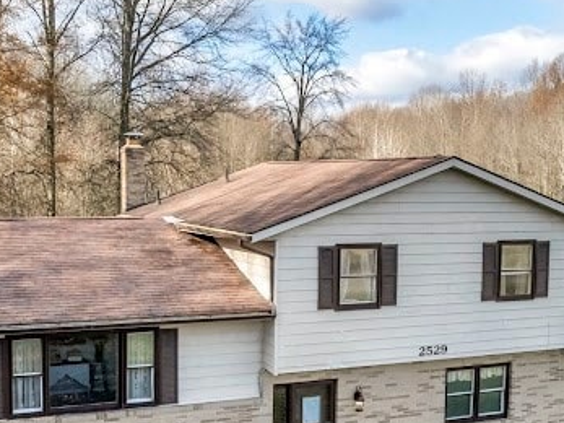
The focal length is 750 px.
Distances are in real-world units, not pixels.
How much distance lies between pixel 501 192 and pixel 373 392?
4.12 metres

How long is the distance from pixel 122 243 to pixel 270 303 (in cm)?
342

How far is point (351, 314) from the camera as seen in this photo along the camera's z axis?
39.7 feet

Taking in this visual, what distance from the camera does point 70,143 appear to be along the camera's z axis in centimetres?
2822

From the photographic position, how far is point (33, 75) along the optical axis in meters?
26.4

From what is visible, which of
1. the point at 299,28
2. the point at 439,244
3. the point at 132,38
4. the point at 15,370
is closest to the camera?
the point at 15,370

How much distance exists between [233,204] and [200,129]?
15216 mm

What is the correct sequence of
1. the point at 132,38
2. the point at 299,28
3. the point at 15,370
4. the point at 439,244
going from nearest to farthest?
the point at 15,370, the point at 439,244, the point at 132,38, the point at 299,28

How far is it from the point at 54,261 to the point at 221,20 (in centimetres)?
1957

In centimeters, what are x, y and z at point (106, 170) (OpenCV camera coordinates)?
(-655, -153, 2784)

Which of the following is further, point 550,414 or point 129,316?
point 550,414

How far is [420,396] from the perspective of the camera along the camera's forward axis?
1312 centimetres

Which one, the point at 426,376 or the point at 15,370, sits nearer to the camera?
the point at 15,370

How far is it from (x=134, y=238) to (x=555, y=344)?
26.4 ft

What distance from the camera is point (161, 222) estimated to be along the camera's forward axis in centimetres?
1522

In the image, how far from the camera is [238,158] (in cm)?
5111

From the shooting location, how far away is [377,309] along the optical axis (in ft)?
40.3

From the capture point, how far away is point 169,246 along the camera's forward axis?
45.6 feet

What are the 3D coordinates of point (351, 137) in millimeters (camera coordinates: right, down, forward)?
(3827, -4037, 41413)

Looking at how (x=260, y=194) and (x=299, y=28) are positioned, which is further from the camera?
(x=299, y=28)

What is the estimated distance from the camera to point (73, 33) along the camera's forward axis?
28.6 metres

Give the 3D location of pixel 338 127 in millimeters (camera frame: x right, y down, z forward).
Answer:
(3067, -4507, 40830)

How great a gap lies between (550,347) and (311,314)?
15.9ft
